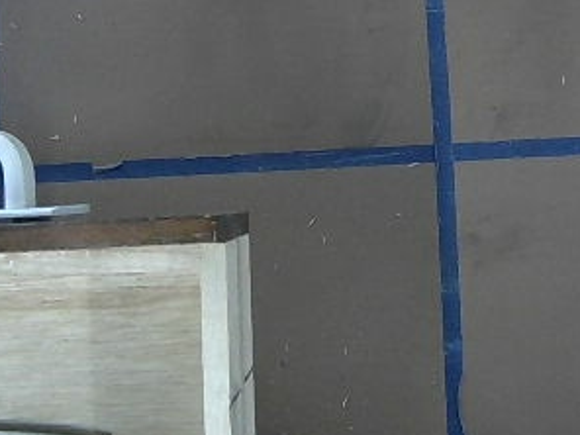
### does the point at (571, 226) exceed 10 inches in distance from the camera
Yes

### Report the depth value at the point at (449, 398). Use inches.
19.3

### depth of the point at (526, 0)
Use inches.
18.7

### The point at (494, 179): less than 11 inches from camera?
No

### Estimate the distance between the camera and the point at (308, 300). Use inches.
19.4

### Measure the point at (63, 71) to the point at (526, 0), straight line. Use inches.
9.9

